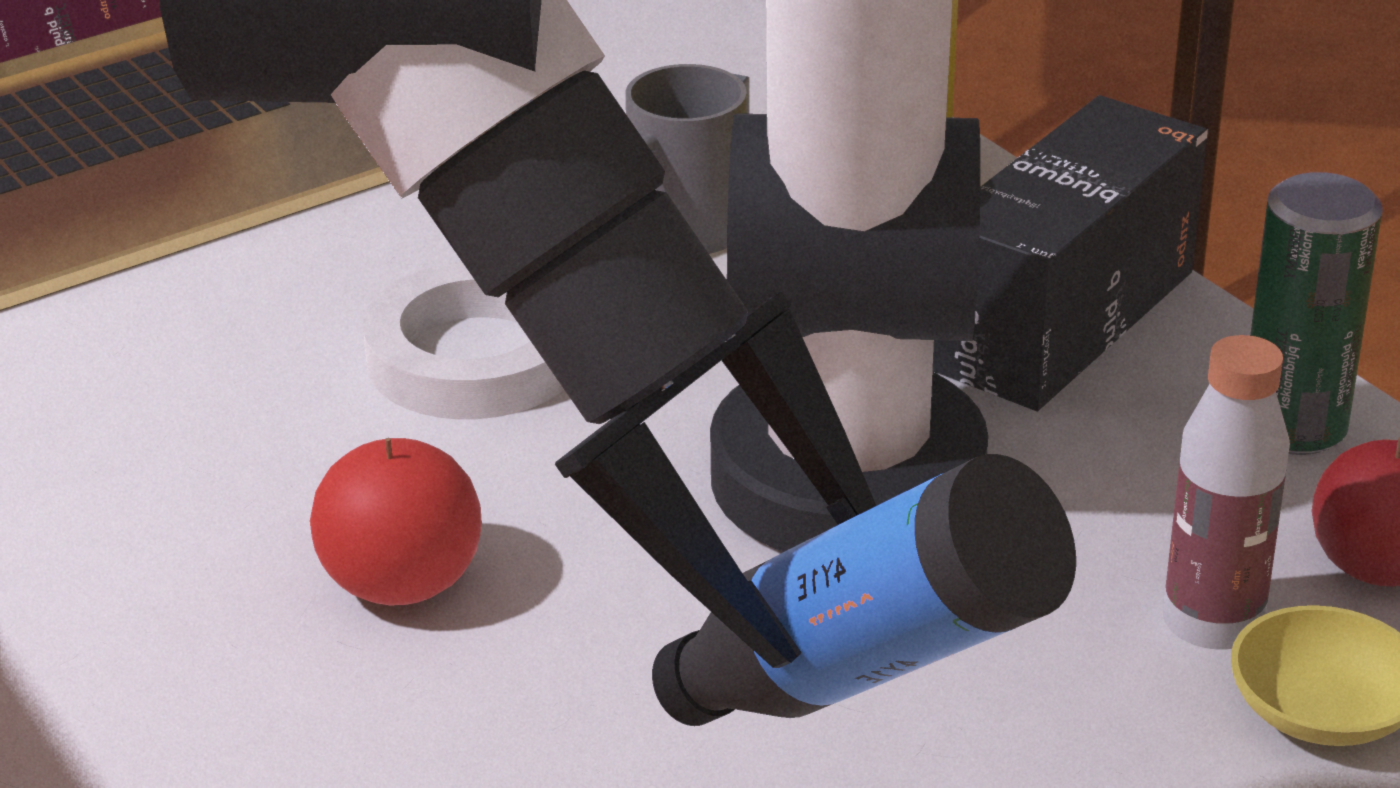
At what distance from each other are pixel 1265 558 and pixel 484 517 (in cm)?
36.8

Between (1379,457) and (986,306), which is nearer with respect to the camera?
(1379,457)

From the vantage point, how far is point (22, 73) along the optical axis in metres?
1.61

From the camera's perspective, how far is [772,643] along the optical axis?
2.632 feet

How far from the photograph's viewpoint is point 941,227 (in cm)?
113.9

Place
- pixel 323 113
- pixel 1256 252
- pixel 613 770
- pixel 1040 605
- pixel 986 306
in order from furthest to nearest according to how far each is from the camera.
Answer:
1. pixel 1256 252
2. pixel 323 113
3. pixel 986 306
4. pixel 613 770
5. pixel 1040 605

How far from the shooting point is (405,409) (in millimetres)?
1331

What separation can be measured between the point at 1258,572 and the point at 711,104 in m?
0.46

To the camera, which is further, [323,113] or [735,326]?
[323,113]

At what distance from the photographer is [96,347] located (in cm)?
138.2

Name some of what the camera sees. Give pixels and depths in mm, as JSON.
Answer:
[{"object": "bowl", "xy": [1321, 674], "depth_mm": 1147}]

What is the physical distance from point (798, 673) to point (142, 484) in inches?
21.96

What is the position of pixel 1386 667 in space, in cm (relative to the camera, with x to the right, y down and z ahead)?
(29.9, 11.9, 114.0)

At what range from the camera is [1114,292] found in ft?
4.43

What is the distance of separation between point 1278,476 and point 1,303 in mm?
692

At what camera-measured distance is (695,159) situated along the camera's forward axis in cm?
141.6

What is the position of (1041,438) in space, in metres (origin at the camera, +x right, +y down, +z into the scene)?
(0.170, 0.022, 1.303)

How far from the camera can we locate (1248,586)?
3.771 feet
